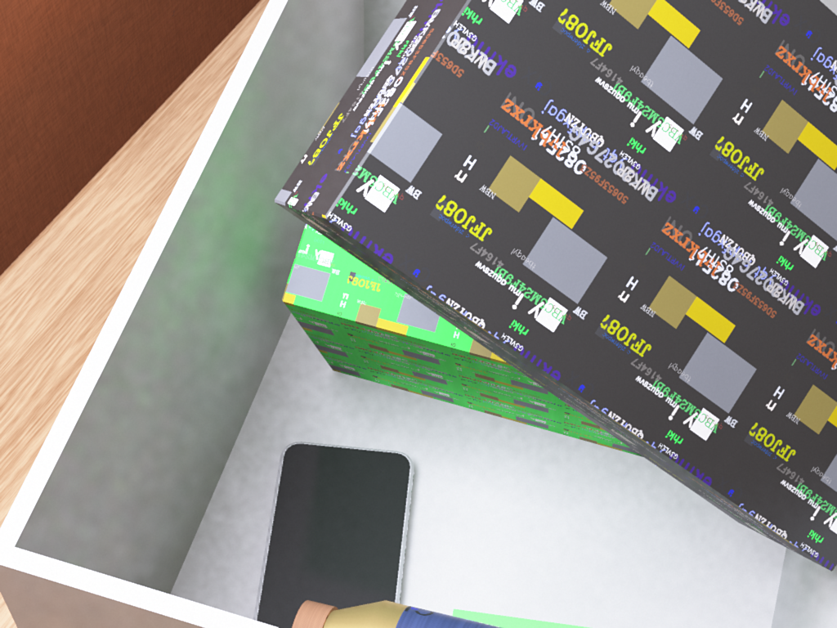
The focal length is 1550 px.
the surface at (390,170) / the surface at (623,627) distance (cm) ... 35
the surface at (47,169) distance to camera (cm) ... 101
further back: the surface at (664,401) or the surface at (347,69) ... surface at (347,69)
